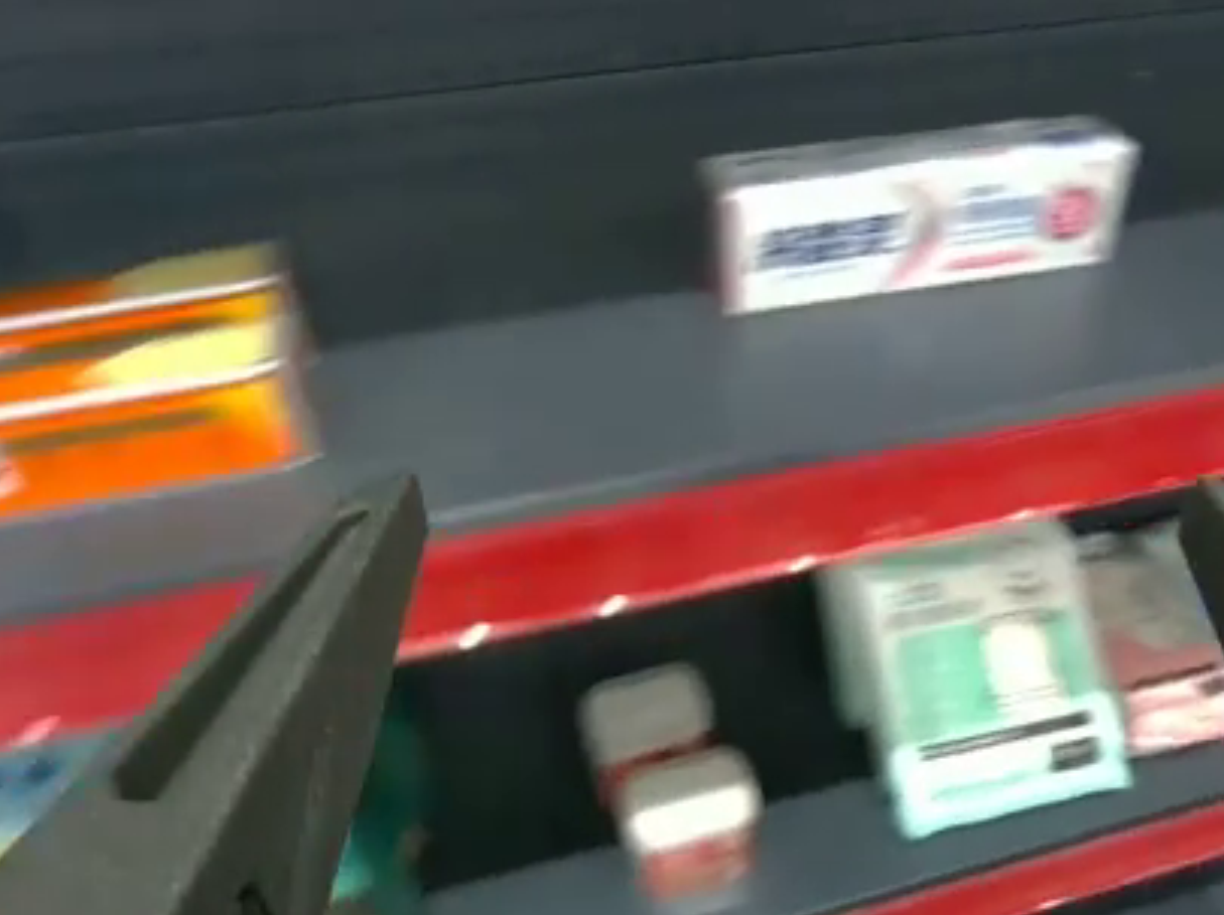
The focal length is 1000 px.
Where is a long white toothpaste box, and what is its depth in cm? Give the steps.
Pixel: (914, 212)
Edge pixels: (716, 237), (1130, 182)
Apparent span = sqrt((1130 - 716)^2 + (237 - 182)^2) = 418 px
Physical span: about 19.3 cm
Distance = focal length * physical span / apparent span = 1000 * 19.3 / 418 = 46.2 cm
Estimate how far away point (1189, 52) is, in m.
0.66
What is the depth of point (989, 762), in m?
0.71
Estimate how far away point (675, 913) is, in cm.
67.9
